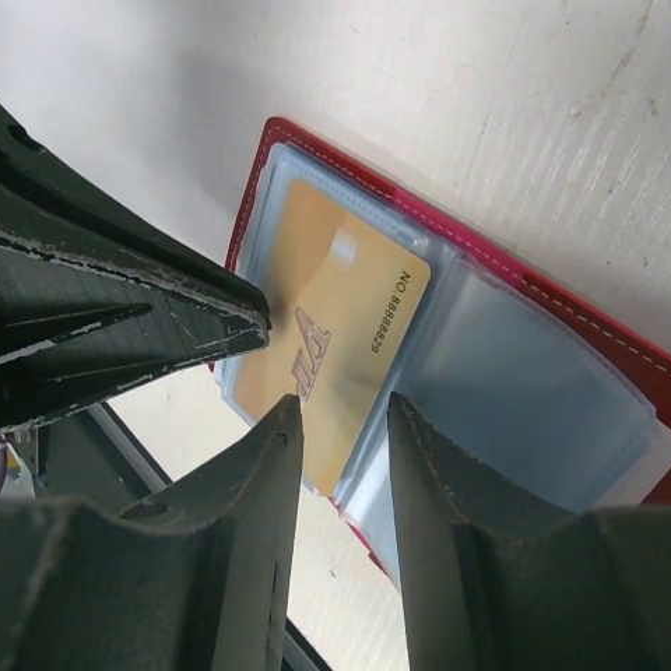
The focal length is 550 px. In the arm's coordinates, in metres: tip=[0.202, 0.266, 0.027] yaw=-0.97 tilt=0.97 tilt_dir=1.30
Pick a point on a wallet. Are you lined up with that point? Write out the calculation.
Wallet: pixel (392, 297)
Spot straight below the gripper: (378, 396)
Gap right in the picture ~ 0.006 m
Gap up in the picture ~ 0.030 m
Picture right, in the arm's axes = (cos(yaw), sin(yaw)) = (cos(-0.97), sin(-0.97)) = (0.565, -0.825)
Picture up, in the arm's axes = (-sin(yaw), cos(yaw)) = (0.825, 0.565)
Move = gap right * picture right + gap up * picture up = 0.006 * (0.565, -0.825) + 0.030 * (0.825, 0.565) = (0.028, 0.012) m
Goal = tip + move = (0.202, 0.266) + (0.028, 0.012) = (0.230, 0.278) m
Length of the move = sqrt(0.028**2 + 0.012**2) = 0.030 m
Lined up (within 0.02 m)? 0.030 >= 0.02, so no
